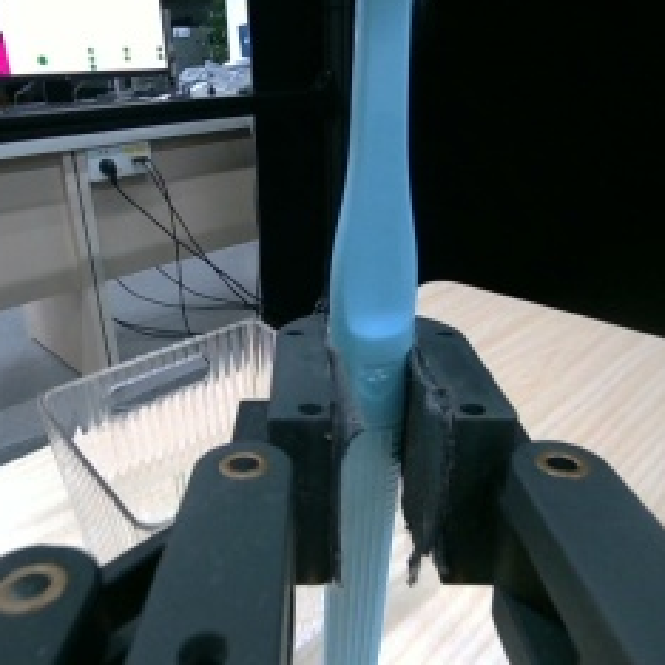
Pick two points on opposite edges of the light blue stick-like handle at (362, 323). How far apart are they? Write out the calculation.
True span: about 1.2 cm
Edges: (330, 323), (412, 324)
Span in the image = sqrt((412 - 330)^2 + (324 - 323)^2) = 82 px
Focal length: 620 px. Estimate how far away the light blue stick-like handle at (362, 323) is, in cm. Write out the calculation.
Distance = focal length * true span / span in the image = 620 * 1.2 / 82 = 9.1 cm
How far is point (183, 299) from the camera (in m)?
2.126
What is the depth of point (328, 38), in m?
1.336
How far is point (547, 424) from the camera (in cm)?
41.8
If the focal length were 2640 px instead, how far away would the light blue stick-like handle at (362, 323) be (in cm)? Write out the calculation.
Distance = focal length * true span / span in the image = 2640 * 1.2 / 82 = 38.6 cm
